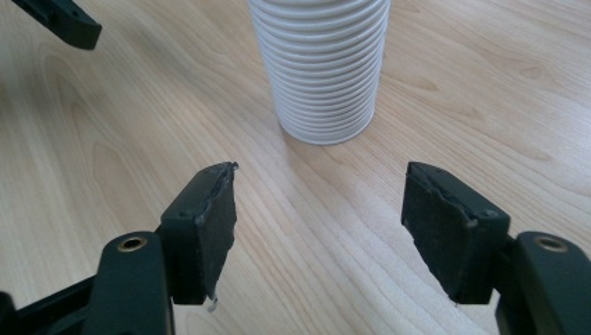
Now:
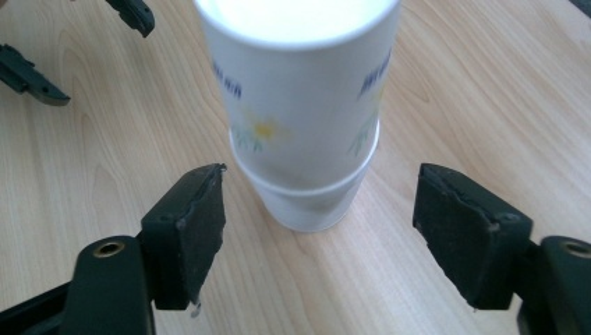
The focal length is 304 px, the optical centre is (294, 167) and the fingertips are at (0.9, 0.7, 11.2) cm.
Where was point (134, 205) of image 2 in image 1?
[142, 169]
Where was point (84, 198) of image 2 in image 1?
[84, 177]
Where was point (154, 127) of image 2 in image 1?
[149, 96]
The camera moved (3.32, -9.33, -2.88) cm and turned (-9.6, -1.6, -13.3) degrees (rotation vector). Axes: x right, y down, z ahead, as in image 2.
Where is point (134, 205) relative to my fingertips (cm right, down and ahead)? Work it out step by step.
In image 1: (142, 169)
Lens distortion: small
Without the rotation = (142, 169) rotated by (9.6, 1.6, 13.3) degrees = (159, 84)
Disparity in y = 84 - 205 = -121 px
Pixels from centre = 84 - 167 = -83 px
Depth = (focal length * move down - pixels from centre * move ahead) / disparity = (304 * (-9.33) - (-83) * (-2.88)) / (-121) = (-2836.32 - 239.04) / (-121) = -3075.36 / (-121) = 25.4 cm
Right of the camera = (x - centre x) * depth / focal length = (134 - 294) * 25.4 / 304 = -13.4 cm
Down from the camera = (y - centre y) * depth / focal length = (205 - 167) * 25.4 / 304 = 3.2 cm
Offset = (right, down, depth) - fingertips = (-13.4, 3.2, 25.4) - (0.9, 0.7, 11.2) = (-14.3, 2.5, 14.2) cm
Is that point where the fingertips would close? no
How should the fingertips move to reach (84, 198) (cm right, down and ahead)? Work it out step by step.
In image 1: (84, 177)
Lens distortion: small
Without the rotation = (84, 177) rotated by (9.6, 1.6, 13.3) degrees = (101, 78)
Disparity in y = 78 - 198 = -120 px
Pixels from centre = 78 - 167 = -89 px
Depth = (focal length * move down - pixels from centre * move ahead) / disparity = (304 * (-9.33) - (-89) * (-2.88)) / (-120) = (-2836.32 - 256.32) / (-120) = -3092.64 / (-120) = 25.8 cm
Right of the camera ≈ -18.0 cm
Down from the camera ≈ 2.7 cm
Offset = (right, down, depth) - fingertips = (-18.0, 2.7, 25.8) - (0.9, 0.7, 11.2) = (-18.9, 2.0, 14.6) cm
Is that point where the fingertips would close? no
